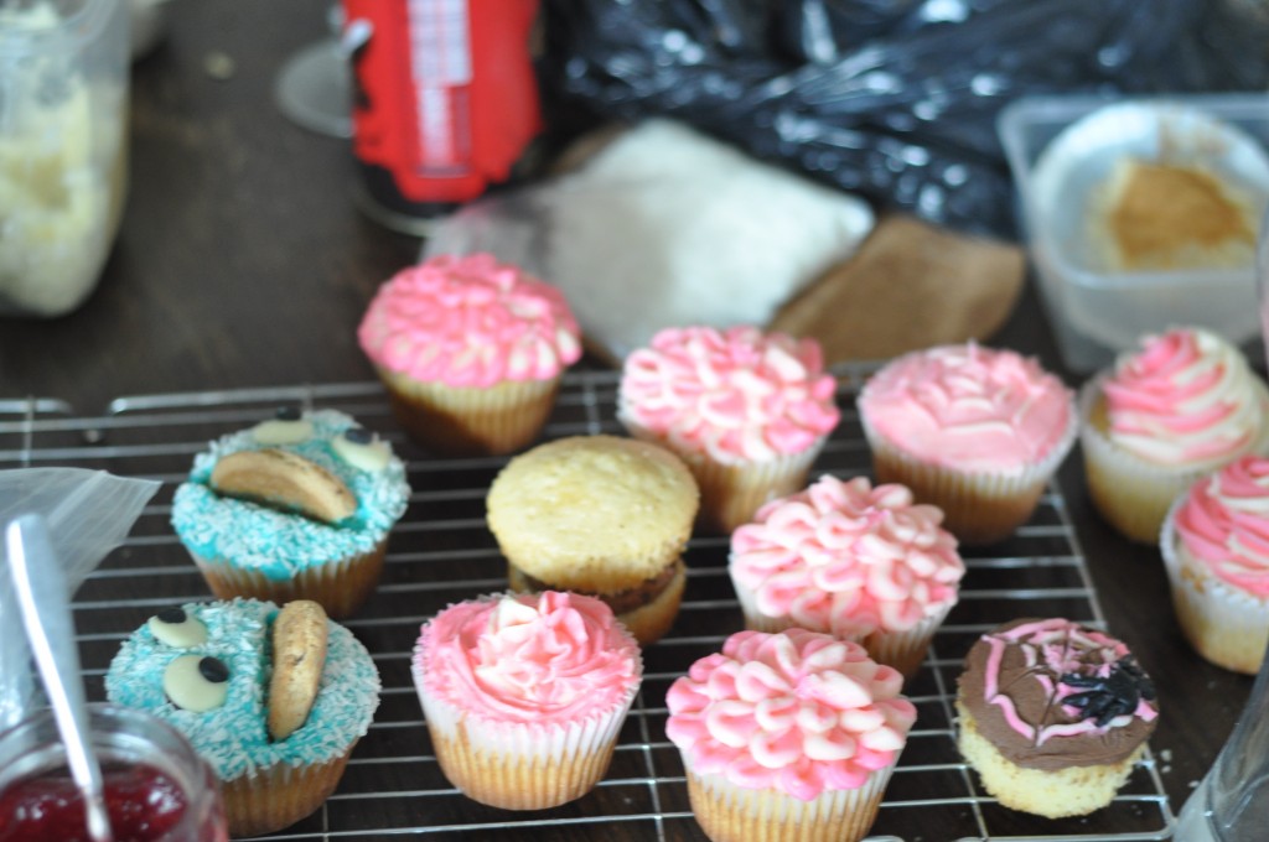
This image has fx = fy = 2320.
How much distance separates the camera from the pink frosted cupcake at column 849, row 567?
668 millimetres or so.
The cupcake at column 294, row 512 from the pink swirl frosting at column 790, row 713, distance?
About 166 millimetres.
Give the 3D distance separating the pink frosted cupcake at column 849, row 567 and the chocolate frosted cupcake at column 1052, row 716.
roughly 72 millimetres
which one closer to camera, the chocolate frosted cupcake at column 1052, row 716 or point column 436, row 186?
The chocolate frosted cupcake at column 1052, row 716 is nearer the lens.
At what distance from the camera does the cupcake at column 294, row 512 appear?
That's 685 millimetres.
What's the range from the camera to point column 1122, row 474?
Somewhere near 741 millimetres.
